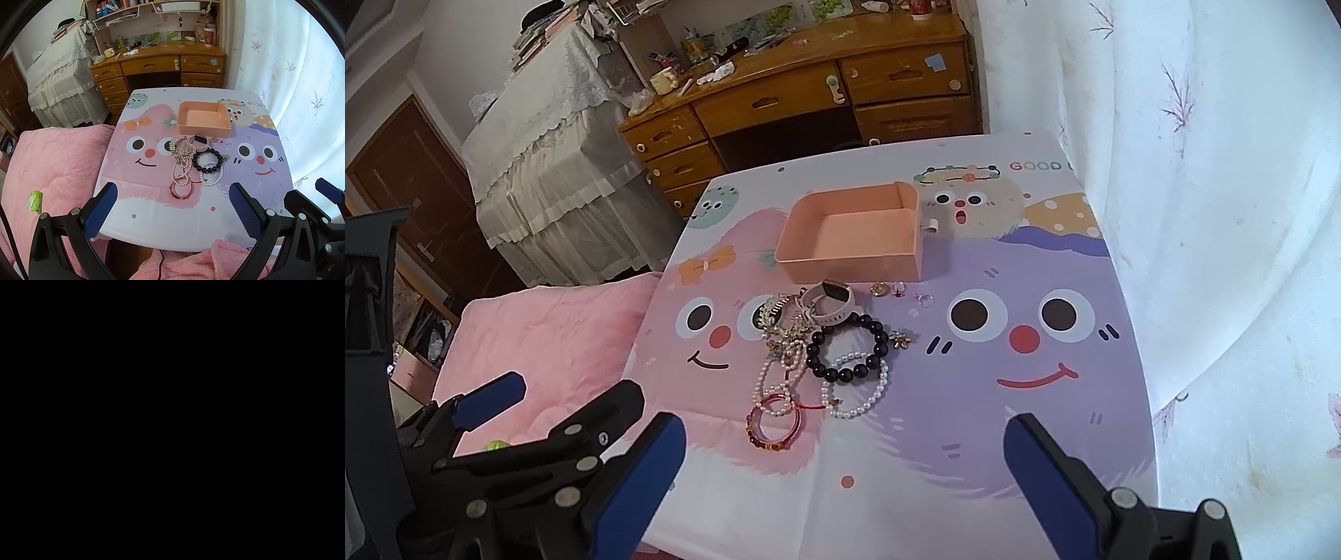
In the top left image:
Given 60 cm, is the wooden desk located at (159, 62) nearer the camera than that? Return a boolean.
false
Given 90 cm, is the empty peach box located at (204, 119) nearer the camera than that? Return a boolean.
true
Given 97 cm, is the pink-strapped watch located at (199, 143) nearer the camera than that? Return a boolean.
true
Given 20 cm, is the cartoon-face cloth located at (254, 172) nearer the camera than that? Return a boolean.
false
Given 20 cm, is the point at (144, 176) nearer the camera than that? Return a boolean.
false
